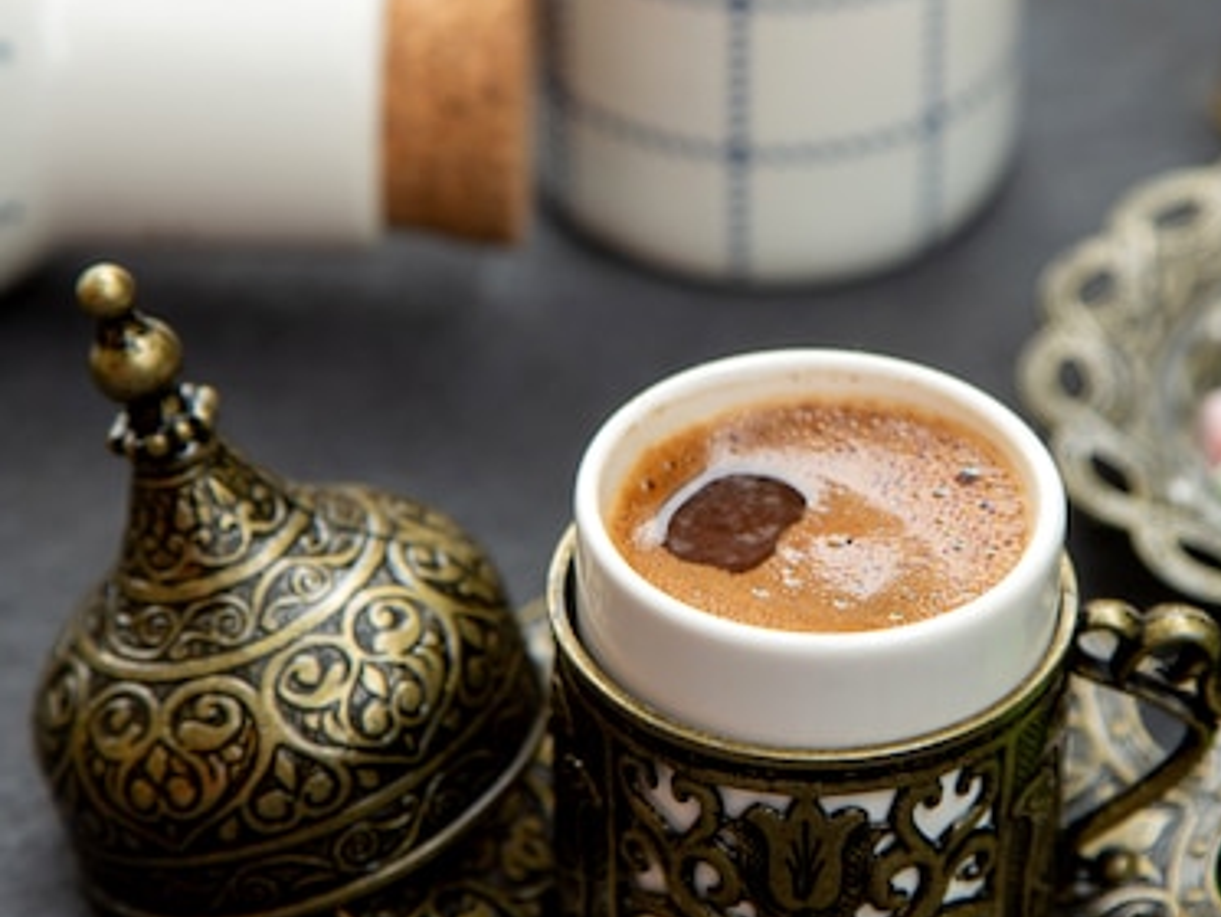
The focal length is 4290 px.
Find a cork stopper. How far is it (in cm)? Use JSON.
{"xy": [459, 83], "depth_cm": 64.2}
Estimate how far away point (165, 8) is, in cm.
63.6
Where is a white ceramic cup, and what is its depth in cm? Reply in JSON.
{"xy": [813, 663], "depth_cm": 48.3}
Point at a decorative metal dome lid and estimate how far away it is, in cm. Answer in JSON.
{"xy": [266, 673], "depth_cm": 52.3}
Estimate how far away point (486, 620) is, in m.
0.542
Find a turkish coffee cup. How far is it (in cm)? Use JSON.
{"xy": [836, 715], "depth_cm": 48.8}
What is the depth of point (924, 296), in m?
0.676
